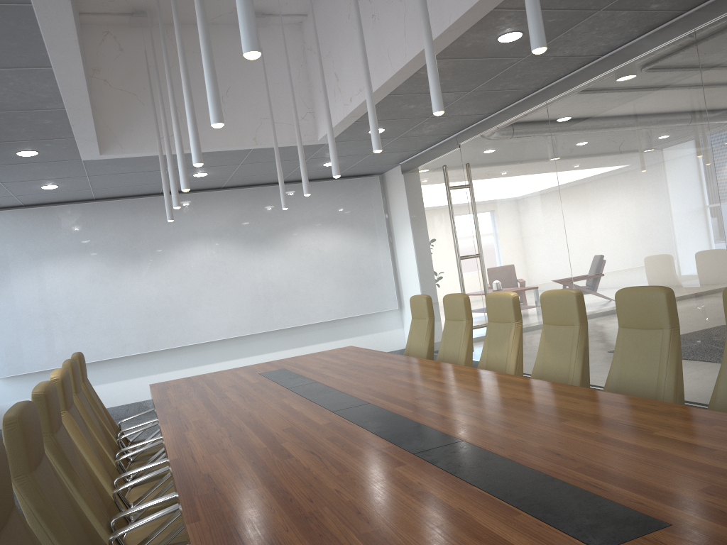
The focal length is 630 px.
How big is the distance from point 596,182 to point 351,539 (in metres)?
5.48

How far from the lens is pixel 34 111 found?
5327 mm

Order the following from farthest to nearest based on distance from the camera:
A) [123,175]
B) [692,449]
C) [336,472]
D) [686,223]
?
1. [123,175]
2. [686,223]
3. [336,472]
4. [692,449]

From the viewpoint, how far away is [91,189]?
913 cm

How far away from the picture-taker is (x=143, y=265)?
33.1 feet

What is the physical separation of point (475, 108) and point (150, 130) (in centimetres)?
386

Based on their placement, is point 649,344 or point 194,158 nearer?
point 649,344

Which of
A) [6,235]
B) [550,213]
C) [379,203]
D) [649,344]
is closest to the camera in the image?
[649,344]

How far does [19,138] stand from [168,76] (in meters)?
1.92

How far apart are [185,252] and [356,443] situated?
779 centimetres

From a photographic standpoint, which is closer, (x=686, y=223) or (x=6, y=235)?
(x=686, y=223)

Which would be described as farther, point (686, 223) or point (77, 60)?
point (686, 223)

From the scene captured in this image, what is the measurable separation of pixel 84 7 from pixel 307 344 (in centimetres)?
636

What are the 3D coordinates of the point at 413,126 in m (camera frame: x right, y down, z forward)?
(0.65, -1.88, 8.12)

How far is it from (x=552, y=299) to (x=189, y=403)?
2.99 meters

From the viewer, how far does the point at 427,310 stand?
672 cm

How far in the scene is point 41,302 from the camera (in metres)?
9.54

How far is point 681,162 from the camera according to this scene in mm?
5574

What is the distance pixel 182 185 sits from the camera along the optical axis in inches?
204

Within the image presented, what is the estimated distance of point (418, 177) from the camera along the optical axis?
10.4m

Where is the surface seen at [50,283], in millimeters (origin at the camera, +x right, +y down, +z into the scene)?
(-4768, 168, 9599)

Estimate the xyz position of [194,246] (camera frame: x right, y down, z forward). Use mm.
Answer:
(-2790, -427, 10373)

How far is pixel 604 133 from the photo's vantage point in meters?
6.38
